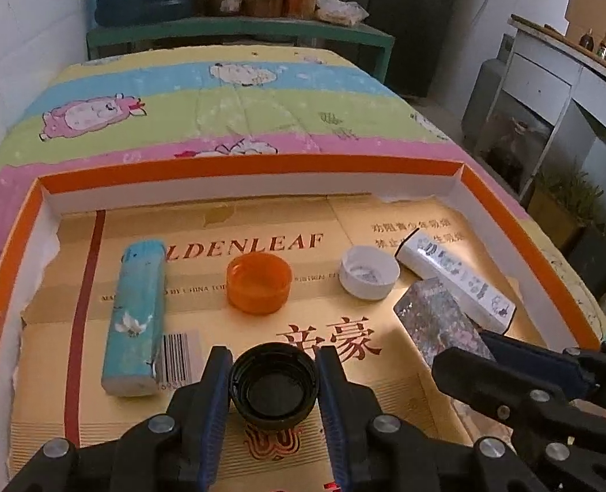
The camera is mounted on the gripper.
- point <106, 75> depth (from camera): 40 cm
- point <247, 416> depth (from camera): 11 cm
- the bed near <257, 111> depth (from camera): 33 cm
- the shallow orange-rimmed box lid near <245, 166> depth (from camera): 21 cm
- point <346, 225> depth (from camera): 22 cm
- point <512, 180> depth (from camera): 128 cm
